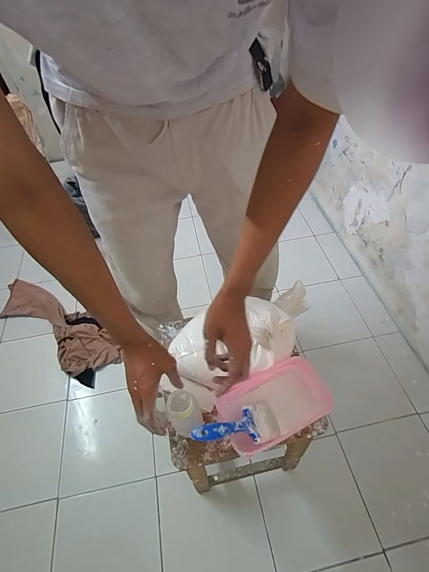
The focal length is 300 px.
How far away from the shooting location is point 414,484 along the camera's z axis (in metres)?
0.93

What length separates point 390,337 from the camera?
1.21m

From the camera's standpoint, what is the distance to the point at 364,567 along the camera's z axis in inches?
32.21

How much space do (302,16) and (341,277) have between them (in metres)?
1.32

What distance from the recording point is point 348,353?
1.19 metres

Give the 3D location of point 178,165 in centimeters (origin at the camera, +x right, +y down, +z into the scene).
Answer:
(-6.0, -20.2, 50.2)

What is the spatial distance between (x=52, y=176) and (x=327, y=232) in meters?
1.47

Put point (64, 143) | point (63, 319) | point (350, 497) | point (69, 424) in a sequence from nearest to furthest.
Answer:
point (64, 143), point (350, 497), point (69, 424), point (63, 319)

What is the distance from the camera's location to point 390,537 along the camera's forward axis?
85.5 centimetres

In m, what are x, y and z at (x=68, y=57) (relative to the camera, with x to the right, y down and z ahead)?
(-0.121, -0.188, 0.247)

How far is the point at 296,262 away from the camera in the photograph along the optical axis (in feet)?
5.02

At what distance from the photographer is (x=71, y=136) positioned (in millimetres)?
473

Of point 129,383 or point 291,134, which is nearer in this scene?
point 291,134

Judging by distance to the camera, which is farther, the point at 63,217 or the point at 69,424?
the point at 69,424

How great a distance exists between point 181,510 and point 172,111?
1.03 metres

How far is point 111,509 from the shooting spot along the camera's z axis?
93.3 cm

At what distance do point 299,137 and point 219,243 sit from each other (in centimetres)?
43.1

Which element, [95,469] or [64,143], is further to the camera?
[95,469]

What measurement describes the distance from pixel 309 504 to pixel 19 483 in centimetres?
94.1

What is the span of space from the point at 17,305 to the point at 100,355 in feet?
1.55

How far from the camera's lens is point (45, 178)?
1.090ft

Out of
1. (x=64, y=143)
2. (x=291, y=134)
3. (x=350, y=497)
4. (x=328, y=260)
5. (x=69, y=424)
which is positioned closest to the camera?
(x=291, y=134)

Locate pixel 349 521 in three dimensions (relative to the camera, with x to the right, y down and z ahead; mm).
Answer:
(395, 689, 886)
